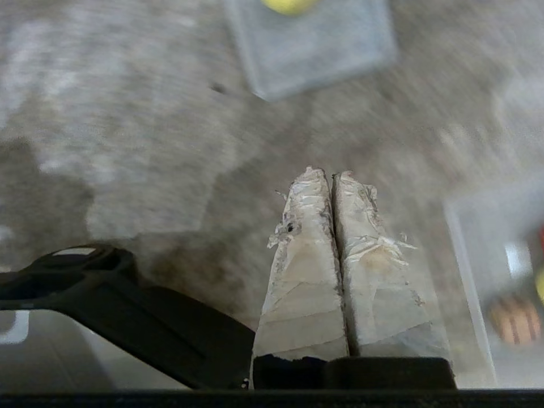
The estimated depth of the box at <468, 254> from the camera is 0.495 metres.
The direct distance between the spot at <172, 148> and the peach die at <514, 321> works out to 0.520 metres.
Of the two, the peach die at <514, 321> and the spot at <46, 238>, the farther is the spot at <46, 238>.
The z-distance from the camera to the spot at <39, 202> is 0.564 metres.
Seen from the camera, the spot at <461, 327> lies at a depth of 0.521 metres.
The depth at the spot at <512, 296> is 0.498 metres.
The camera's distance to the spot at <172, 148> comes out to 0.519 metres.
